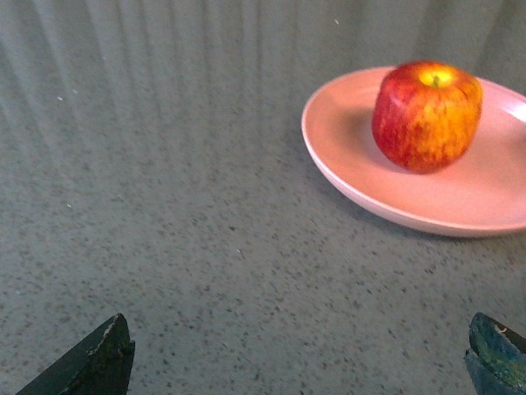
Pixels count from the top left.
How much is the width of the apple located at (428, 103) in cm?
I'd say 6.8 cm.
Do you think the apple located at (428, 103) or the plate located at (516, 179) is closer to the camera?
Going with the apple.
